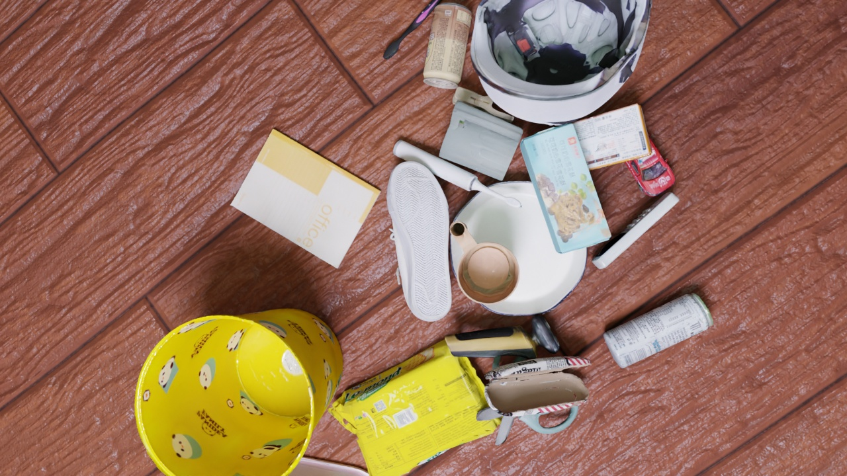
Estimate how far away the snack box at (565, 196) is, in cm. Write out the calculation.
Edges: (544, 130), (585, 247)
Real size ≈ 17.8 cm
Size in pixels = √((585 − 544)² + (247 − 130)²) = 124 px
Focal length ≈ 610 px
Depth = focal length × real size ÷ size in pixels = 610 × 17.8 ÷ 124 = 87.6 cm
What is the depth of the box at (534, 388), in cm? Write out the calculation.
Edges: (484, 393), (584, 383)
Real size ≈ 14.4 cm
Size in pixels = √((584 − 484)² + (393 − 383)²) = 100 px
Depth = focal length × real size ÷ size in pixels = 610 × 14.4 ÷ 100 = 87.8 cm
